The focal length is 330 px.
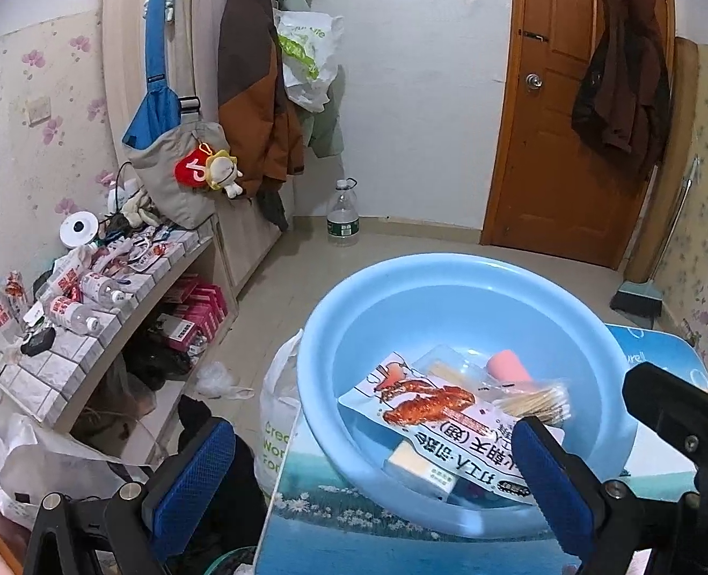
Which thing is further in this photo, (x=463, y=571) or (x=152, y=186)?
(x=152, y=186)

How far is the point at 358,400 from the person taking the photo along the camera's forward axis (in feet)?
0.725

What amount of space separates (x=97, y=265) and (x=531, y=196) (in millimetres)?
1750

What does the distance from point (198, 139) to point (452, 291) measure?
0.813 meters

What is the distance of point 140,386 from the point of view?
0.791 metres

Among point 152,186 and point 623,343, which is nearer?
point 623,343

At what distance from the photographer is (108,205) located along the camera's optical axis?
35.30 inches

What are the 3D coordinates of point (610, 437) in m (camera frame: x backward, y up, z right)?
(-0.149, -0.093, 0.166)

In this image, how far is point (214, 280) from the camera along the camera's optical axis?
1087 millimetres

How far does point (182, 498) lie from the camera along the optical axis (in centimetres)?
6.4

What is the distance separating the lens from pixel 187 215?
840mm

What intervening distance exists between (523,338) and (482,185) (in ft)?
4.507

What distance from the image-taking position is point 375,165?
4.986 feet

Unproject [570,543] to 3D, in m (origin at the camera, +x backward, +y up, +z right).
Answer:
(-0.050, -0.062, 0.054)

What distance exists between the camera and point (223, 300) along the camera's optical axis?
3.674 feet

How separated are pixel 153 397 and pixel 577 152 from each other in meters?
1.966

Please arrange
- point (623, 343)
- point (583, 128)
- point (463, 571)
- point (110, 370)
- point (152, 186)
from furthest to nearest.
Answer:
point (583, 128)
point (152, 186)
point (110, 370)
point (623, 343)
point (463, 571)

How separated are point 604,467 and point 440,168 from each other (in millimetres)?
1519

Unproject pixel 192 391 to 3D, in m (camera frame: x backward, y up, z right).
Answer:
(-0.903, -0.310, -0.508)

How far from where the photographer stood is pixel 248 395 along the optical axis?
0.927 metres

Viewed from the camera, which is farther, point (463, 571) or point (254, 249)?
point (254, 249)

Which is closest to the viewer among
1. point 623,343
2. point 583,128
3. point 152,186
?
point 623,343

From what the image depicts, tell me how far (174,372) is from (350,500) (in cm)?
90.9
